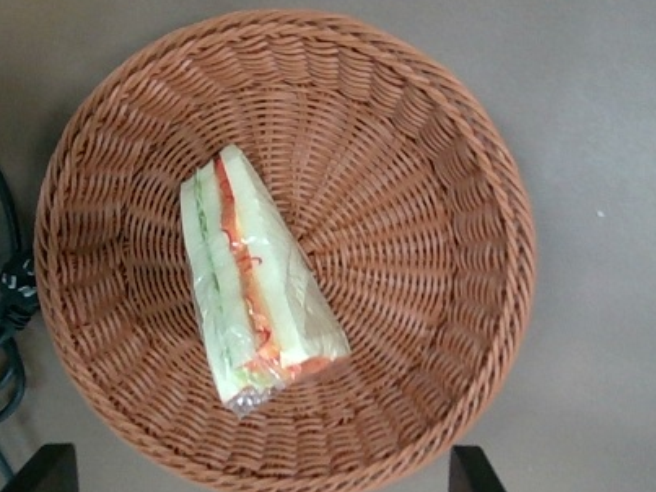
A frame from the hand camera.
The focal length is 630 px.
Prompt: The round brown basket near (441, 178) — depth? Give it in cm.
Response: About 38.9 centimeters from the camera.

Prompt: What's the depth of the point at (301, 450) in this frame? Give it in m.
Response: I'd estimate 0.410 meters.

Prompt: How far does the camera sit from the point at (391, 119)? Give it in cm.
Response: About 38.5 centimeters from the camera.

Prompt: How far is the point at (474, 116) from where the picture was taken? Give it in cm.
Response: Maybe 34.2 centimeters.

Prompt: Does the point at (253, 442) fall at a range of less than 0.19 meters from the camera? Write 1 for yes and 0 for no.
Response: 0

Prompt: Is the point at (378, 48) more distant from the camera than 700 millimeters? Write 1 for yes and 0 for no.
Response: 0

